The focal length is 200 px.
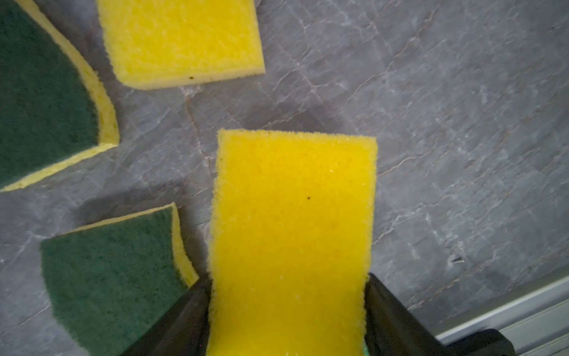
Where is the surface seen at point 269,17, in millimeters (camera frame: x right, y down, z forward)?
(-9, -79, 109)

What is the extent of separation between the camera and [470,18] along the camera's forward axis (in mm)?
114

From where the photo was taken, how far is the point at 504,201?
0.439ft

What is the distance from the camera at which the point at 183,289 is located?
0.362 ft

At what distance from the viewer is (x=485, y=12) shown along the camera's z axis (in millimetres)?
114

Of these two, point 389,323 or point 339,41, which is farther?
point 339,41

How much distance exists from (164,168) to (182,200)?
20 mm

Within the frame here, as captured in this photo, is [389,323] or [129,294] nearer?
[389,323]

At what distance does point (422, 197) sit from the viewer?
13.0 centimetres

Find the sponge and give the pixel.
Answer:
(292,209)

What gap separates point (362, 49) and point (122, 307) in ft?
0.610

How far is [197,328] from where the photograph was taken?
0.224 feet

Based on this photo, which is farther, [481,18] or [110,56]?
[481,18]

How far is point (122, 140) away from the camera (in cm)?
11.4

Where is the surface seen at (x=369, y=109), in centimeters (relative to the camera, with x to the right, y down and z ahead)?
(5.0, -3.6, 11.9)

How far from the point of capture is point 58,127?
9.0 cm

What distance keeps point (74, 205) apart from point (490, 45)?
0.263 m
